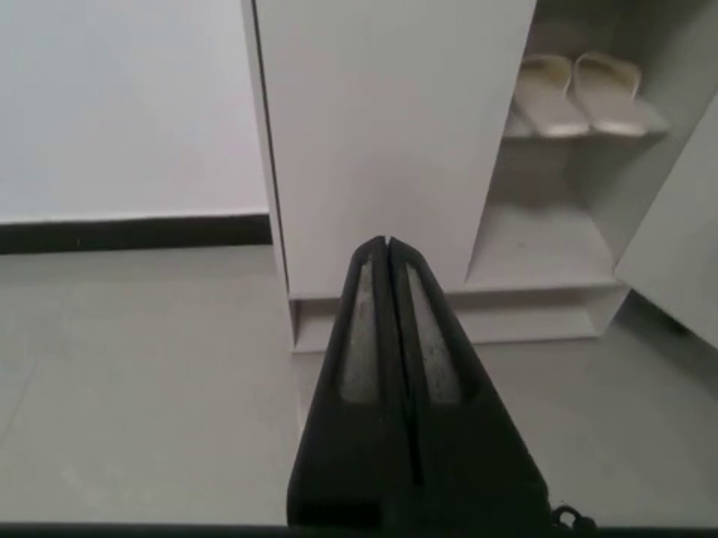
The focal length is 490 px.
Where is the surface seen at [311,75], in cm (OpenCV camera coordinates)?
(-5.2, -20.8, 52.5)

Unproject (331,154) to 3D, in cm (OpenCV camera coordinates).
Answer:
(-3.5, -14.0, 59.7)

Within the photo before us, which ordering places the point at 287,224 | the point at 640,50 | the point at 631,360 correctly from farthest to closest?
the point at 631,360 → the point at 640,50 → the point at 287,224

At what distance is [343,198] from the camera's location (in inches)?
25.37

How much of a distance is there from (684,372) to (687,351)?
0.05 m

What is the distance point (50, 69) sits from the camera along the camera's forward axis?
2.605 ft

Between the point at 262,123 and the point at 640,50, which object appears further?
the point at 640,50

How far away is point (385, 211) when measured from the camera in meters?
0.67

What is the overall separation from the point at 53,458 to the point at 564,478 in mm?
812

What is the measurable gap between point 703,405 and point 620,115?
0.53 metres

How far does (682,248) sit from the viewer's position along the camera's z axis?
2.336 ft

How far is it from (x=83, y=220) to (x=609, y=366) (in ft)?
3.53

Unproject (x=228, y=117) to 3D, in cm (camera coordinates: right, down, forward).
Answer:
(-23.9, -27.5, 87.9)

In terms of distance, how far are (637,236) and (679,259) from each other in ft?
0.22

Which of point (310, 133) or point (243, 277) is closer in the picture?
point (310, 133)

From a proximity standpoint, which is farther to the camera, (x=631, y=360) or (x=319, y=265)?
(x=631, y=360)

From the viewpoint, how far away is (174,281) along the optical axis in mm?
1009

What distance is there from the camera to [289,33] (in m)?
0.49

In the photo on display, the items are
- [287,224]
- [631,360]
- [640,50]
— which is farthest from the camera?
[631,360]

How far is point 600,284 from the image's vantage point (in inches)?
32.73

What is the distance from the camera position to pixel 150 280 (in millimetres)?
1007

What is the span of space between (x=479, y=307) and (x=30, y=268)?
94.5 centimetres

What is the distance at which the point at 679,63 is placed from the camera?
0.69 meters
